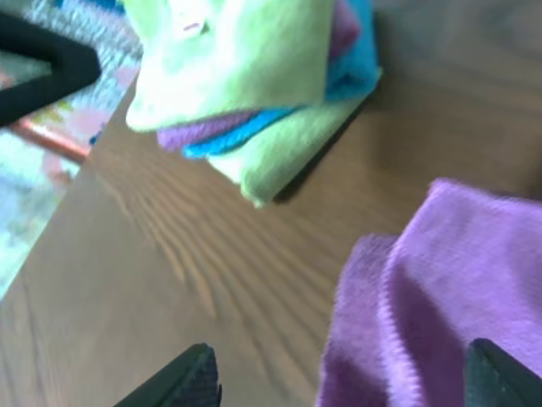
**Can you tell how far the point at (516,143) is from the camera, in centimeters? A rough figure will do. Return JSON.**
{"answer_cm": 20}

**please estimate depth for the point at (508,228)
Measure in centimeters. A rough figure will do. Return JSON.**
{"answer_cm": 14}

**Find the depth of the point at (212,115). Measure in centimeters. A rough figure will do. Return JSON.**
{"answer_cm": 28}

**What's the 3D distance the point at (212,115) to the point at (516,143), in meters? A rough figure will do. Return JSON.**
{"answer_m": 0.18}

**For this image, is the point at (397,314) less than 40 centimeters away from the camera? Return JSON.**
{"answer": true}

